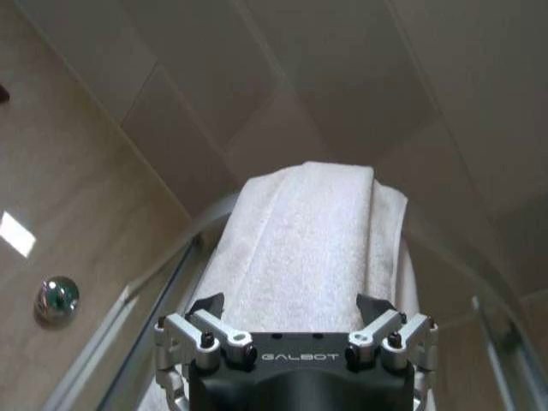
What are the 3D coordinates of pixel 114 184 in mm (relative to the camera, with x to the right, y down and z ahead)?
(-568, -58, 970)

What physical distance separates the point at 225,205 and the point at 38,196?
1.969ft

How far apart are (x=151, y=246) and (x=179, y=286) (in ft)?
1.66

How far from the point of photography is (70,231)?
818 mm

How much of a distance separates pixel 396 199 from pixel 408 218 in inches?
1.31

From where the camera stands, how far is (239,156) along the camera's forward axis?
0.97 m

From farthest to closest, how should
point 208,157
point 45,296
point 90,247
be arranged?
point 208,157, point 90,247, point 45,296

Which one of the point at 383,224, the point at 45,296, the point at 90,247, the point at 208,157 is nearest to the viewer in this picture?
the point at 383,224

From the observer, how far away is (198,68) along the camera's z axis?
2.888ft

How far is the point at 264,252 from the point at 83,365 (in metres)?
0.64

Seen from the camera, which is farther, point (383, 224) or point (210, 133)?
point (210, 133)

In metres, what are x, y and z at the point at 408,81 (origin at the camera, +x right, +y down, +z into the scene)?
(0.344, -0.245, 0.729)

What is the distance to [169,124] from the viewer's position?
99.0 cm

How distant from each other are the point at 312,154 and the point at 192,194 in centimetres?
50.3

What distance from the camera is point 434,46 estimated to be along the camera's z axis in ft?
2.25

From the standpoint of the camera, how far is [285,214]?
40.8cm

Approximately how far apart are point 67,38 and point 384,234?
114.7 centimetres

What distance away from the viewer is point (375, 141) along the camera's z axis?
0.82 metres

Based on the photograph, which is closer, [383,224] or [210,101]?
[383,224]

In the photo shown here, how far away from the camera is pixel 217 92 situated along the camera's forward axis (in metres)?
0.89

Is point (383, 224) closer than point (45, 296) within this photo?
Yes

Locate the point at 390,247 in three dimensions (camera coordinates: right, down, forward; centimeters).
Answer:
(15.8, 4.2, 38.7)

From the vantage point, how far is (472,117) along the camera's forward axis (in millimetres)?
721
